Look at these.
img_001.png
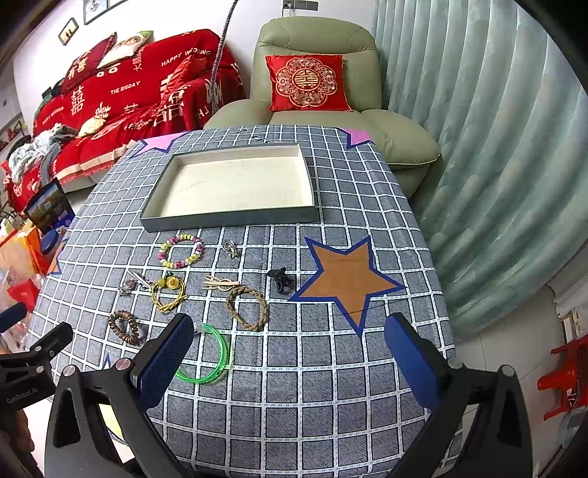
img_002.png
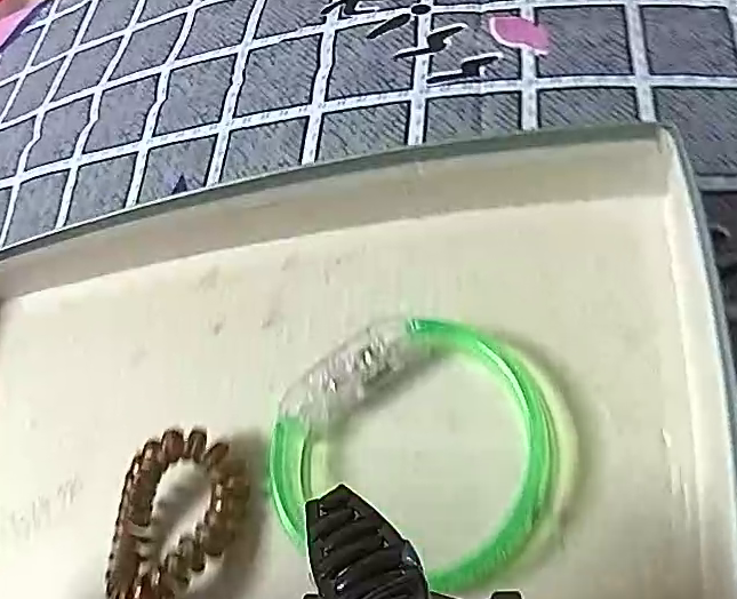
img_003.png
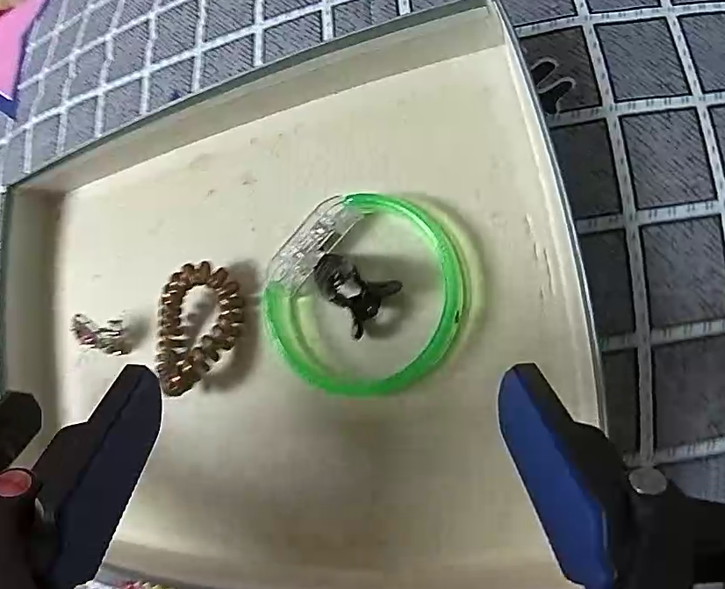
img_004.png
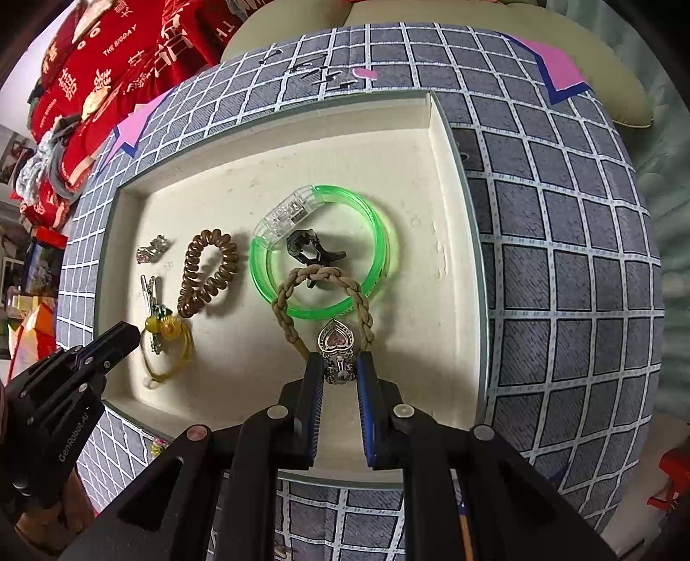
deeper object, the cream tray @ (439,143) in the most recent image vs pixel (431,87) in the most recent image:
pixel (431,87) in the most recent image
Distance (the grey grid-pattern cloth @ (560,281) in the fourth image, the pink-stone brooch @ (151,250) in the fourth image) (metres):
0.30
